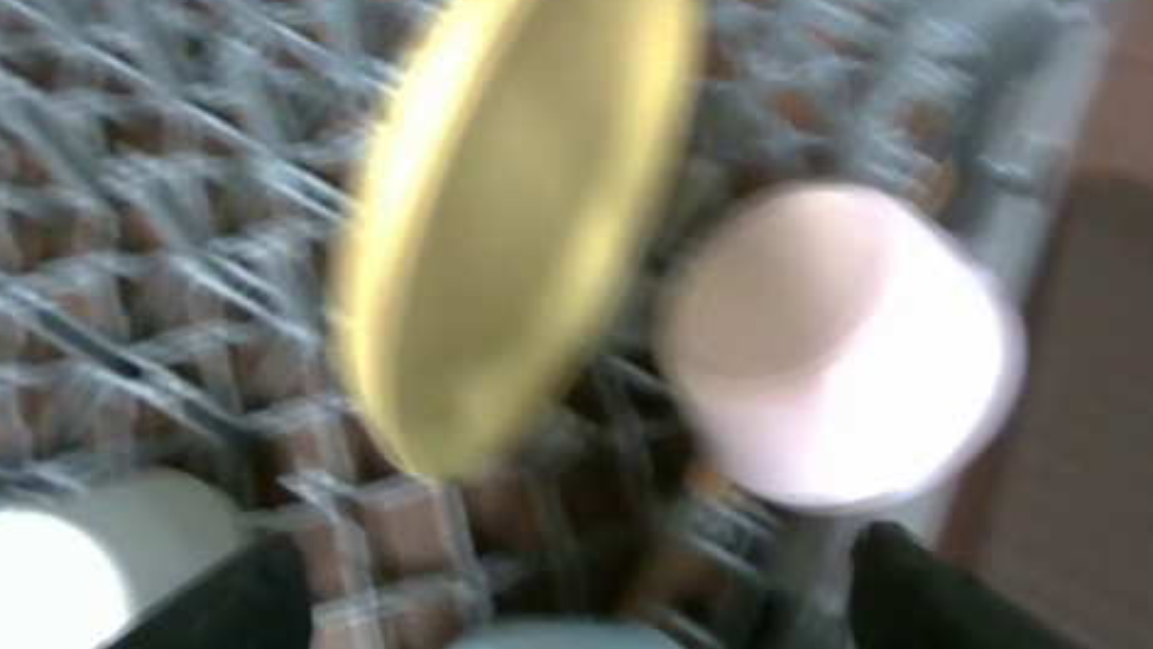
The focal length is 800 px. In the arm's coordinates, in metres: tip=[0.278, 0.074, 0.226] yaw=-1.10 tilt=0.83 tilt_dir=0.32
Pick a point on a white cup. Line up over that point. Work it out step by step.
White cup: at (840, 331)
Going straight down, the gripper lands at: (462, 581)
Offset right in the image ≈ 0.107 m
Offset up in the image ≈ 0.073 m
Image right, in the arm's axes = (cos(yaw), sin(yaw)) = (cos(-1.10), sin(-1.10)) = (0.454, -0.891)
Image up, in the arm's axes = (-sin(yaw), cos(yaw)) = (0.891, 0.454)
Move = offset right · image right + offset up · image up = 0.107 · (0.454, -0.891) + 0.073 · (0.891, 0.454) = (0.114, -0.062) m
New position = tip + move = (0.278, 0.074) + (0.114, -0.062) = (0.392, 0.012) m
Length of the move = √(0.114² + (-0.062)²) = 0.130 m
Lined up before the move (within 0.02 m)? 0.130 ≥ 0.02, so no
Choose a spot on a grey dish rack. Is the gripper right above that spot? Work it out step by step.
Grey dish rack: at (84, 67)
Going straight down, the gripper lands at: (462, 581)
Offset right in the image ≈ -0.179 m
Offset up in the image ≈ 0.211 m
Image right, in the arm's axes = (cos(yaw), sin(yaw)) = (cos(-1.10), sin(-1.10)) = (0.454, -0.891)
Image up, in the arm's axes = (-sin(yaw), cos(yaw)) = (0.891, 0.454)
Move = offset right · image right + offset up · image up = -0.179 · (0.454, -0.891) + 0.211 · (0.891, 0.454) = (0.107, 0.255) m
New position = tip + move = (0.278, 0.074) + (0.107, 0.255) = (0.385, 0.329) m
Length of the move = √(0.107² + 0.255²) = 0.277 m
Lined up (within 0.02 m)? 0.277 ≥ 0.02, so no
